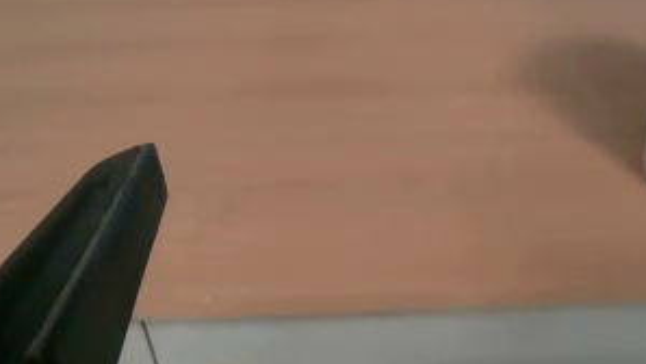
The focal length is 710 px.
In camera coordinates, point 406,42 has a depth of 72 cm.
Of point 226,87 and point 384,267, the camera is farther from point 226,87.
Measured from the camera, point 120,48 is 75 cm away.
